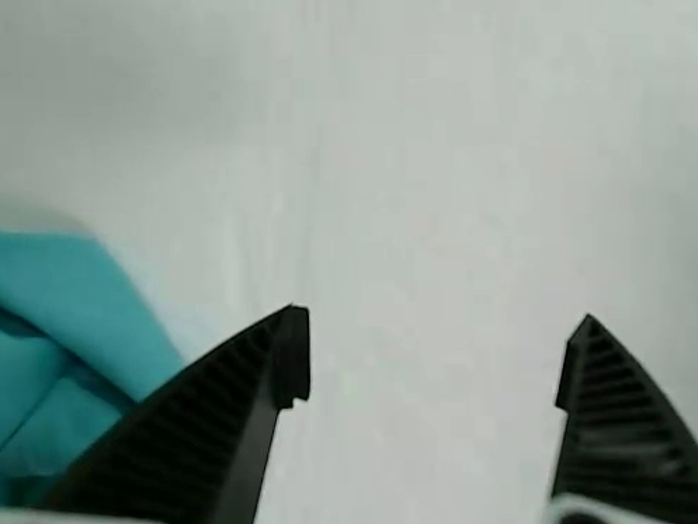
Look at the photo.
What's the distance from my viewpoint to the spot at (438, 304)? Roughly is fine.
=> It's 24 cm away.
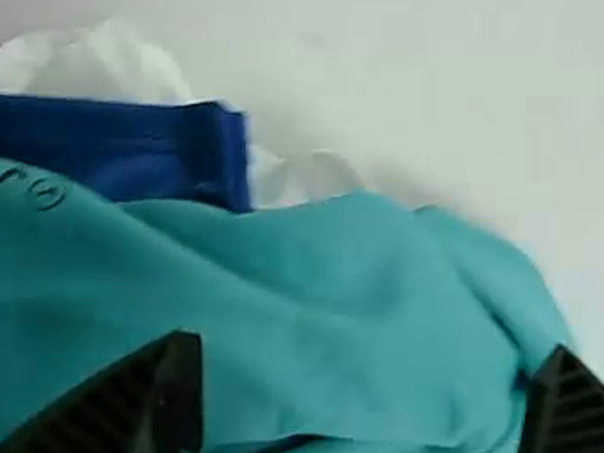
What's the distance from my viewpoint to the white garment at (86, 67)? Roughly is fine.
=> It's 26 cm away.
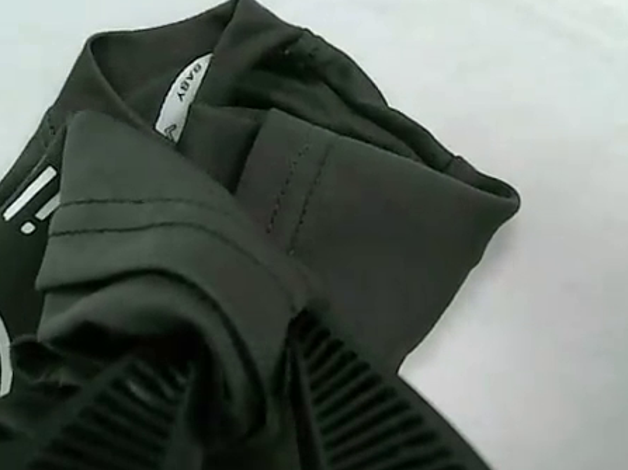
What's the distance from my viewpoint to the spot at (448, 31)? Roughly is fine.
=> It's 18 cm away.
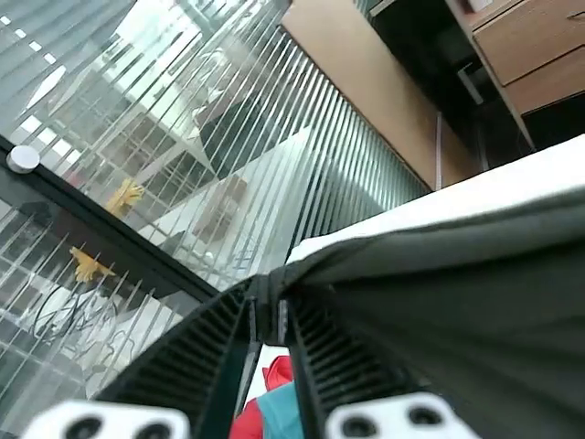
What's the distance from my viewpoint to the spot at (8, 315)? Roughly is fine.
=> It's 57 cm away.
